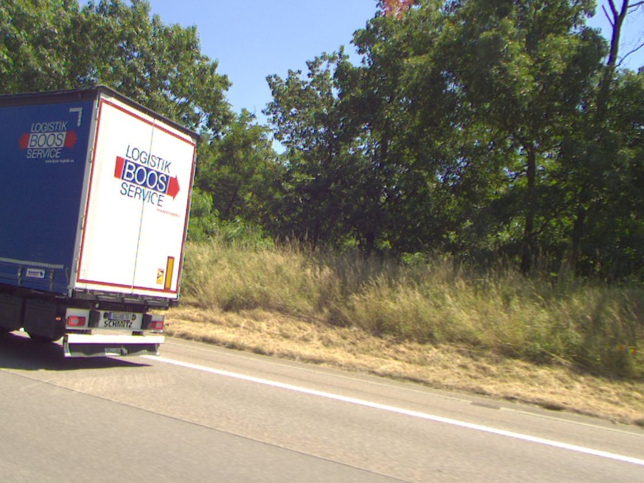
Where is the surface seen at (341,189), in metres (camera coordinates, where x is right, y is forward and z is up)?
(0.63, 22.81, 1.80)

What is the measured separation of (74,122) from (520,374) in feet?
34.4

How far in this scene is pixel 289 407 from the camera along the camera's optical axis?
8.36m

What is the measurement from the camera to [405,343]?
15.5 meters

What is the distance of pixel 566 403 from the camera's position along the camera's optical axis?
12512 millimetres

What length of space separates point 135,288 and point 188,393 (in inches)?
64.6

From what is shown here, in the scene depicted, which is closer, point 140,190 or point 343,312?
point 140,190

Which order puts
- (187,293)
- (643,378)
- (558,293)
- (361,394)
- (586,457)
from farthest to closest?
(558,293) > (643,378) > (361,394) > (187,293) > (586,457)

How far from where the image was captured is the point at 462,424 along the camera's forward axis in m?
9.33

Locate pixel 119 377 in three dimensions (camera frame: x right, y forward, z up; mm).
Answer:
(-3019, 8771, -1938)

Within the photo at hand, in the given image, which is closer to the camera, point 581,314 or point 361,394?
point 361,394

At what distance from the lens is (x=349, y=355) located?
48.6 ft

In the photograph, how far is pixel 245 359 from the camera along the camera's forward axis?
14.1 metres

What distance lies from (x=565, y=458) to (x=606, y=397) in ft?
19.2

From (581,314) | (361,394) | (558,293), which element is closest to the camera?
(361,394)

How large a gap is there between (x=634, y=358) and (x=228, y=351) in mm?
8835

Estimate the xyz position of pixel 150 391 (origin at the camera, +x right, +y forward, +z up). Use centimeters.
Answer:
(-231, 800, -195)

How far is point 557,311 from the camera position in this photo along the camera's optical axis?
15630 millimetres

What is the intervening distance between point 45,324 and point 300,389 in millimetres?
4512

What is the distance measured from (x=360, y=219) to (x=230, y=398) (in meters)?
15.2

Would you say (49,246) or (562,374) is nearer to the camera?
(49,246)

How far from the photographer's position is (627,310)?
605 inches

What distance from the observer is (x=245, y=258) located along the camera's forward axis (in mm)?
19943
